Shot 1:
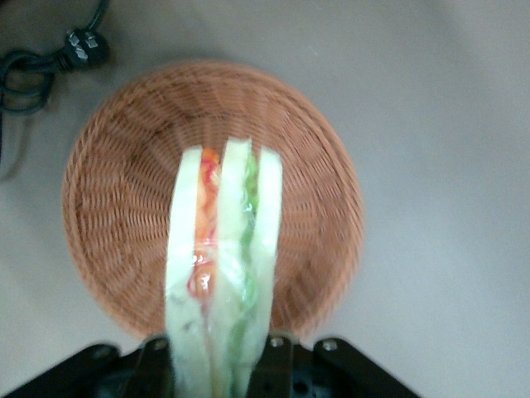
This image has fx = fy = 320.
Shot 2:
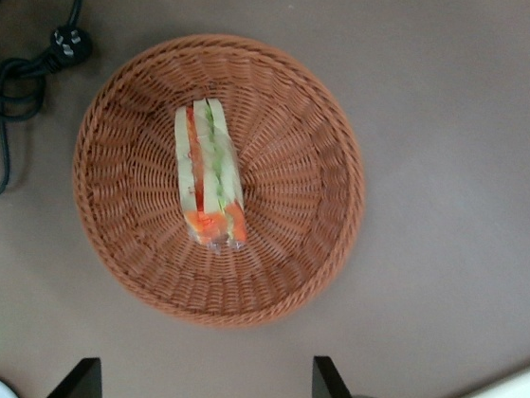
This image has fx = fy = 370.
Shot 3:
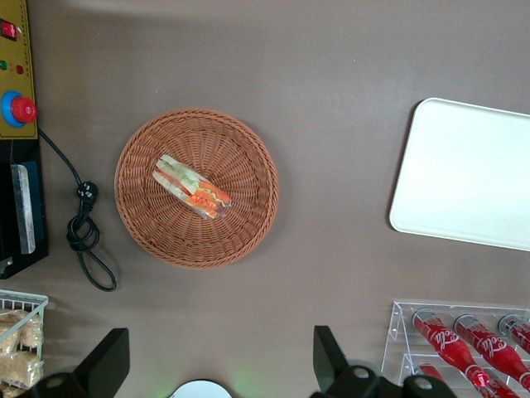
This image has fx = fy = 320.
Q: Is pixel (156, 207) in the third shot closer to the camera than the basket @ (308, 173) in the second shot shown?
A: No
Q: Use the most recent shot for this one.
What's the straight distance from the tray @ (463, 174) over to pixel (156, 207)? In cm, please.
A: 60.7 centimeters
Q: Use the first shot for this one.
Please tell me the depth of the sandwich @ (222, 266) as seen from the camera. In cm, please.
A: 12.2 centimeters
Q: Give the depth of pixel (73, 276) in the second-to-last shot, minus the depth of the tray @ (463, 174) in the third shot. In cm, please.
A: -18.3 centimeters
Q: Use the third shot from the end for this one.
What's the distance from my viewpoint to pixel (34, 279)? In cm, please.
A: 38.8 centimeters
